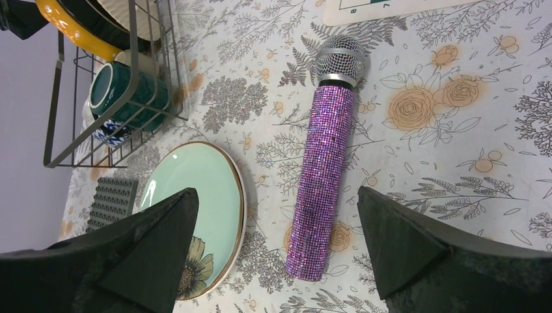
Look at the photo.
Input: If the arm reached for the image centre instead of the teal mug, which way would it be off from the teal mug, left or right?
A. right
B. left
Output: A.
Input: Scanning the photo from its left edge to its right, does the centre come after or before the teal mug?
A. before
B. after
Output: B.
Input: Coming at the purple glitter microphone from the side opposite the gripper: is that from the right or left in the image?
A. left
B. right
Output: B.
